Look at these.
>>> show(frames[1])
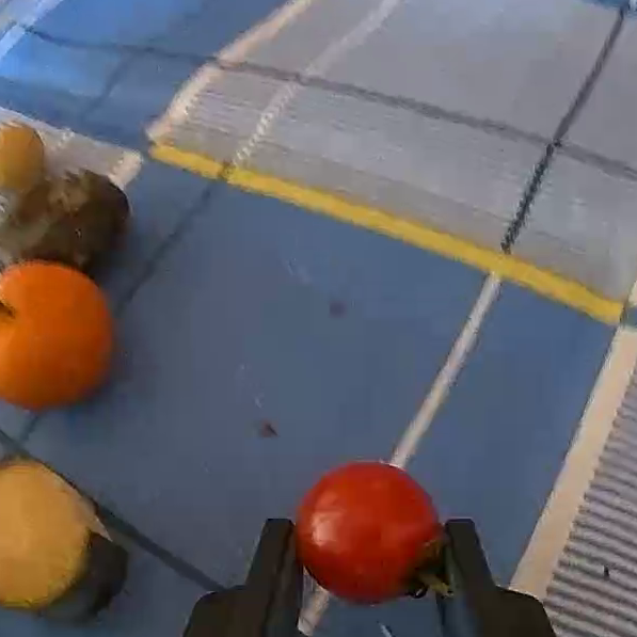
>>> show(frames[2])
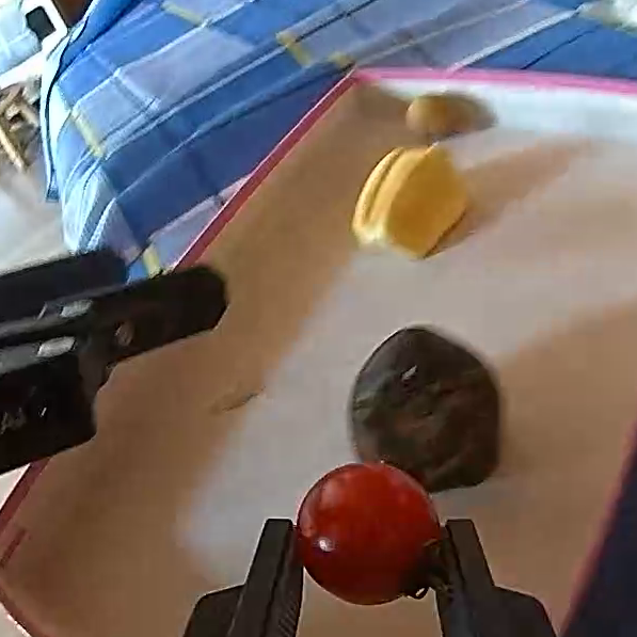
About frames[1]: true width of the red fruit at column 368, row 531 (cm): 2.5
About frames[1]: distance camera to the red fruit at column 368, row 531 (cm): 10.6
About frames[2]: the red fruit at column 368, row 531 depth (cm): 10.6
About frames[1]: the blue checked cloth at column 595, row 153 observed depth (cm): 19.1
